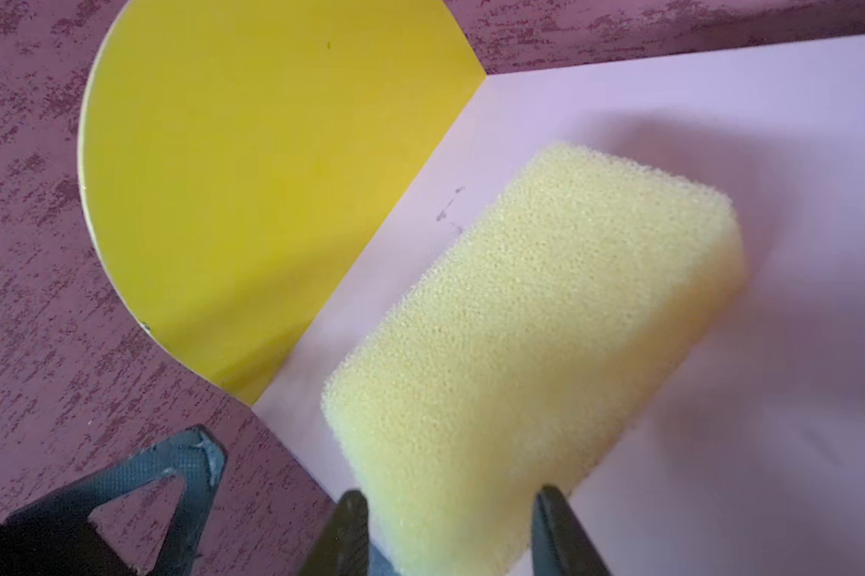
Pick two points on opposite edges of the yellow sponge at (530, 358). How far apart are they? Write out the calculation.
Physical size ≈ 7.2 cm
Edges: (426, 273), (622, 433)
Size in pixels = sqrt((622 - 426)^2 + (433 - 273)^2) = 253 px
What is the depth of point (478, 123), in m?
0.261
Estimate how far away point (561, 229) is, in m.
0.146
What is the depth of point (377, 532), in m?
0.125
